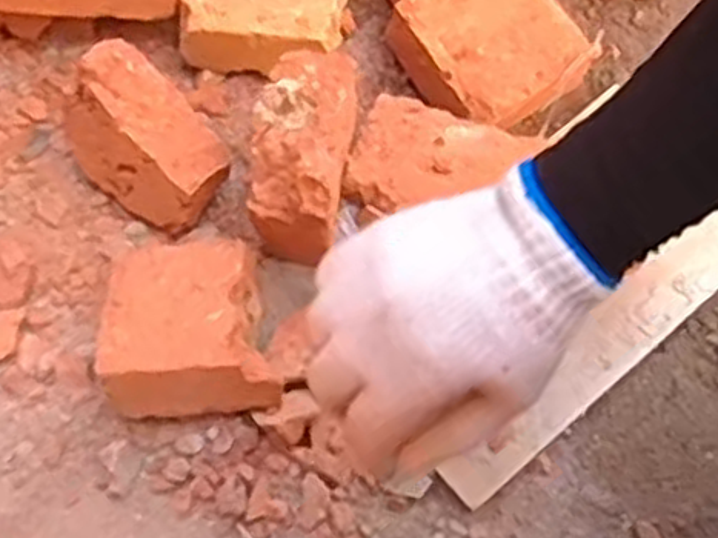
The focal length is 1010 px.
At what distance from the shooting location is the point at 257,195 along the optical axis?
60.4cm

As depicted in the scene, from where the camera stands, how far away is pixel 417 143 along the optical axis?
0.66m

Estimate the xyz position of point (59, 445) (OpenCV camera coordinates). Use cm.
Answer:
(-18.2, 10.7, 62.5)

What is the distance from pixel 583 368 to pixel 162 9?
375 millimetres

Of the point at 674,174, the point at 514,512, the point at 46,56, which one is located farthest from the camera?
the point at 46,56

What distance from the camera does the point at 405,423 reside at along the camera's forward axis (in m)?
0.43

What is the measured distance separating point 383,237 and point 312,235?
0.17 meters

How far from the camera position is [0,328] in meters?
0.65

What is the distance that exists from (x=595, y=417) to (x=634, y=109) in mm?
297

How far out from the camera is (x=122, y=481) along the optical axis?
2.048 ft

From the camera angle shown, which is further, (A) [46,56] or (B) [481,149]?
(A) [46,56]

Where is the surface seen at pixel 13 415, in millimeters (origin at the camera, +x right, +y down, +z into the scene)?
(-214, 91, 636)

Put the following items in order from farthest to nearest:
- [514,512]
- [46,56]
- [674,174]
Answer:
[46,56], [514,512], [674,174]

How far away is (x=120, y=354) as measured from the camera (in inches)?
23.09

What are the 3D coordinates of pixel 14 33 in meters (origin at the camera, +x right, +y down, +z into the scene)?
(-0.249, -0.171, 0.732)

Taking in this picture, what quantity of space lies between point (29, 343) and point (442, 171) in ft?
0.94

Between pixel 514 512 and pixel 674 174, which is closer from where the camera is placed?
pixel 674 174

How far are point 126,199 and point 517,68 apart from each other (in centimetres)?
27.6

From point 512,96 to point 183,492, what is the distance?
0.33m

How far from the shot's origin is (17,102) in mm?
720

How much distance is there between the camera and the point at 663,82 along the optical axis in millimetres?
391

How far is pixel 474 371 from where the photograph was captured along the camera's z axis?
0.41m

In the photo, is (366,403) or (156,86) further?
(156,86)
